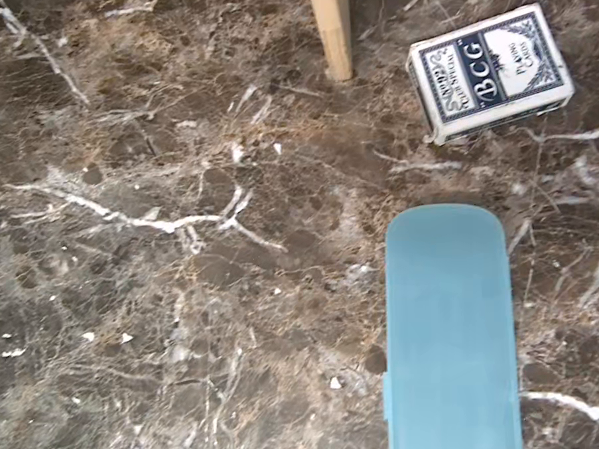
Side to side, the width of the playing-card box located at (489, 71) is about 93 millimeters.
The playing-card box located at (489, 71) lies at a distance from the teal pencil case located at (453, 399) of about 195 millimeters.
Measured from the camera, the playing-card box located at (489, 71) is 294 millimeters away.
